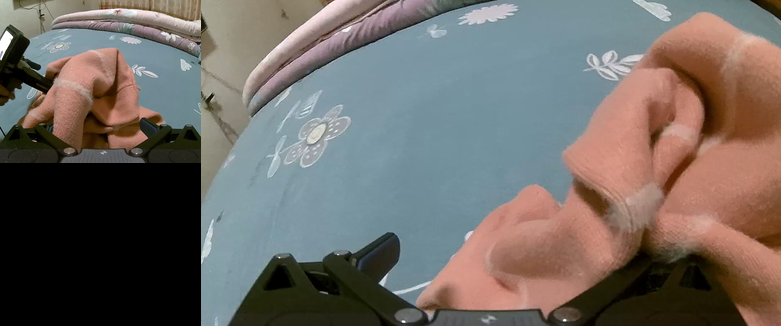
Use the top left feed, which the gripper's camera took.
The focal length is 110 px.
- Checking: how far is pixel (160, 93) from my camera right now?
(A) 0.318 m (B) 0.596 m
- A
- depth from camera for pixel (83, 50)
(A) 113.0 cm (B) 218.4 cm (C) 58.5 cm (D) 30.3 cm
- C
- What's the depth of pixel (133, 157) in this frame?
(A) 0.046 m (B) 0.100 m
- A
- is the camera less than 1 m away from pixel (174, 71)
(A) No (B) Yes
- B
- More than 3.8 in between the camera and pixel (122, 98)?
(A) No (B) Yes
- B
